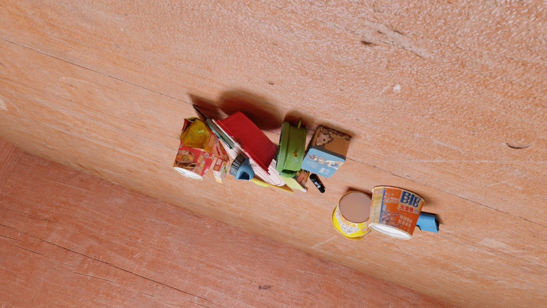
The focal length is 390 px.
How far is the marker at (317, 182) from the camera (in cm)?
126.2
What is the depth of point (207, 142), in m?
1.014
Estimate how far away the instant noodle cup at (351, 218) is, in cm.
123.4
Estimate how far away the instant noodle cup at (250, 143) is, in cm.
94.2
